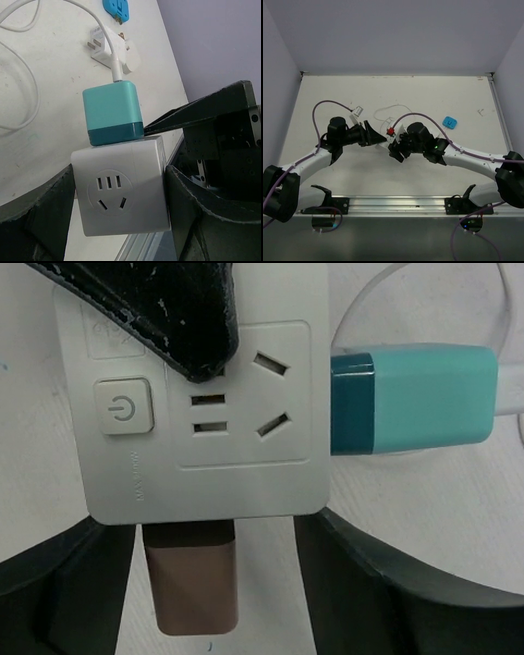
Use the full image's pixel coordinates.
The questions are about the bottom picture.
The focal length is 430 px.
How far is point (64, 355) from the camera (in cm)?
9.2
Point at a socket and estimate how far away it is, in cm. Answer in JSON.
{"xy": [198, 447], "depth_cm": 9.6}
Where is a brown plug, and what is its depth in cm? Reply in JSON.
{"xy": [193, 579], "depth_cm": 12.0}
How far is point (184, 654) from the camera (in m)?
0.244
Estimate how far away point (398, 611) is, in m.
0.063
